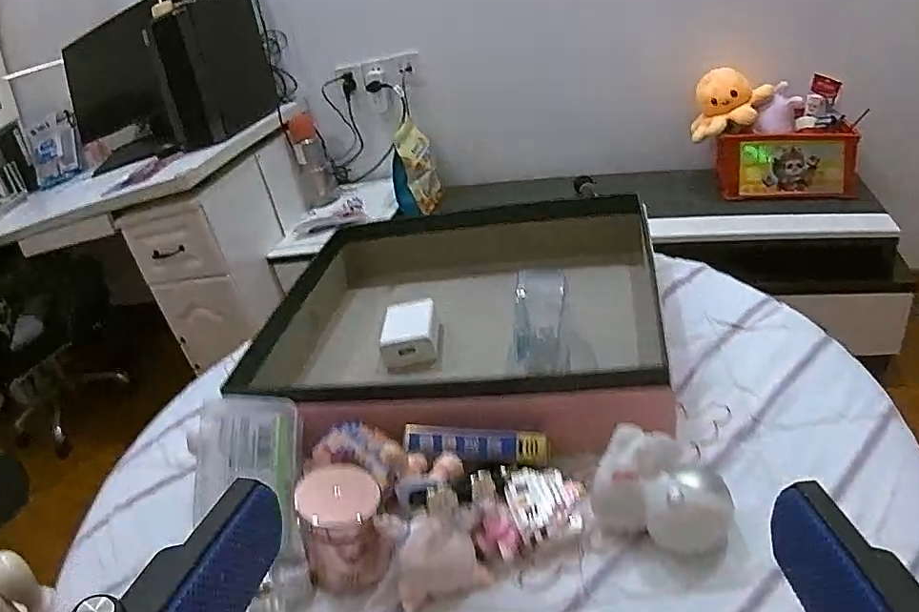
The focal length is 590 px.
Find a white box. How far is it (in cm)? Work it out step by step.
Pixel: (409, 335)
Edge pixels: (380, 340), (441, 329)
Span in pixels = √((441 - 380)² + (340 - 329)²) = 62 px
True span ≈ 4.5 cm
Depth = focal length × true span / span in pixels = 590 × 4.5 / 62 = 42.8 cm
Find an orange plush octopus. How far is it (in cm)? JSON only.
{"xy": [726, 98], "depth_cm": 117.5}
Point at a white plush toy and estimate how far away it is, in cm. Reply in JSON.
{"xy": [647, 485], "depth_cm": 26.6}
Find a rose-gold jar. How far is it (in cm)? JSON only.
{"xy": [335, 499], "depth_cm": 27.1}
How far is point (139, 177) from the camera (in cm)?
120.4
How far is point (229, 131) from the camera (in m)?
1.283
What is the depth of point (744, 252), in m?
1.185
